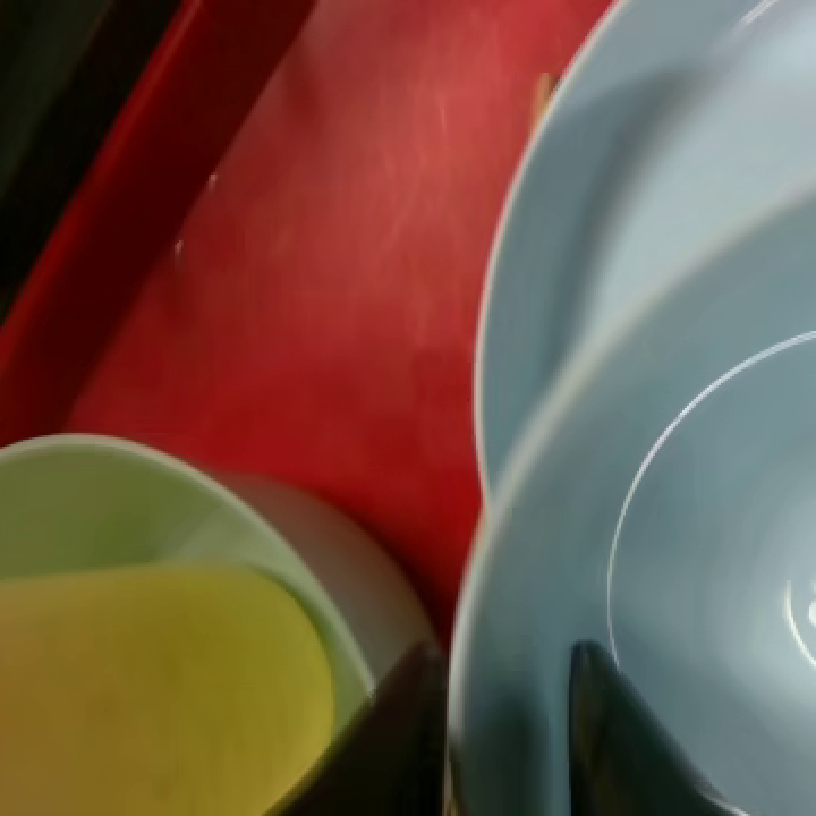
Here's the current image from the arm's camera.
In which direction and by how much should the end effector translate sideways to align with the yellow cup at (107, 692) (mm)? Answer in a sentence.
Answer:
To line the gripper up with the yellow cup at (107, 692), it needs to move 52mm left.
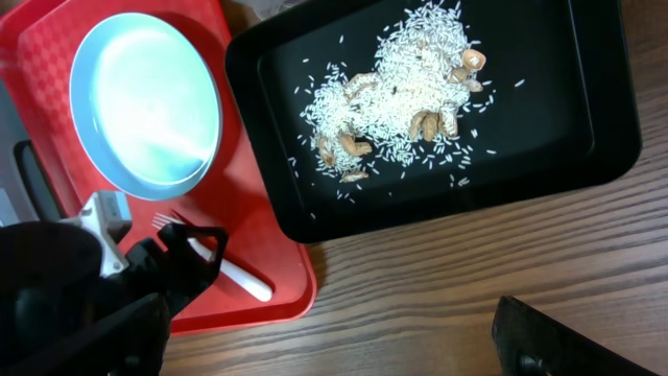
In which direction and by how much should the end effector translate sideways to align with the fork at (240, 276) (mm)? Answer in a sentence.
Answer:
To line the gripper up with the fork at (240, 276), it needs to move 100mm left.
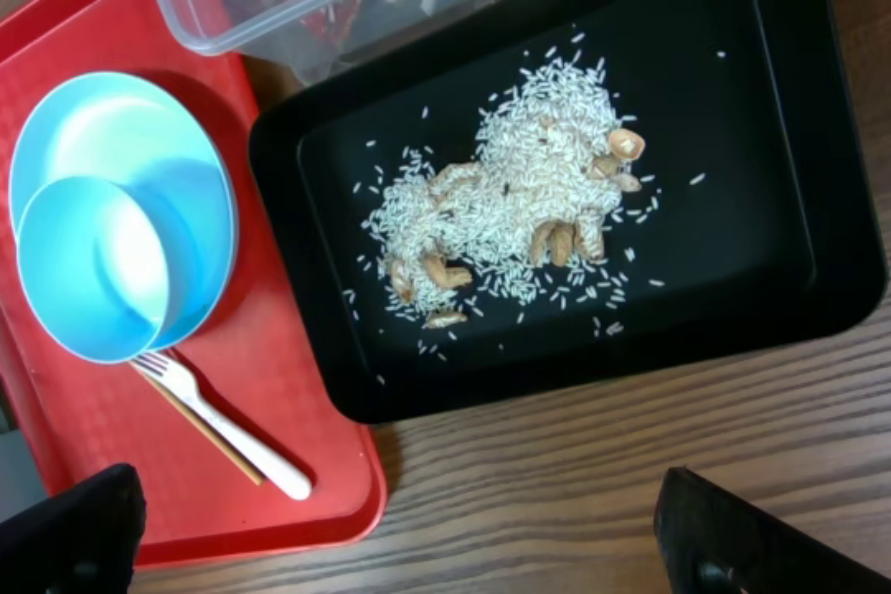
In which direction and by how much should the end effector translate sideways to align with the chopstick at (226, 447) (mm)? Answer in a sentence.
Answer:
To line the gripper up with the chopstick at (226, 447), it needs to move 125mm left.
